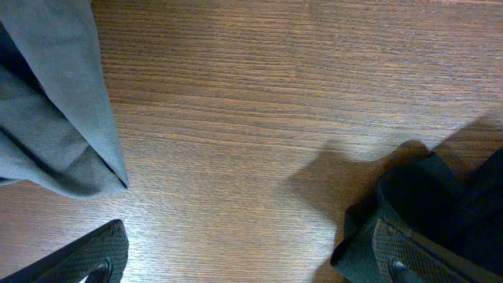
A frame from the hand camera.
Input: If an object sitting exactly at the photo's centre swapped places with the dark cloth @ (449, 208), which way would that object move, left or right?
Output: right
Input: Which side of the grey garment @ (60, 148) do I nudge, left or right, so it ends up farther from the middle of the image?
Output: right
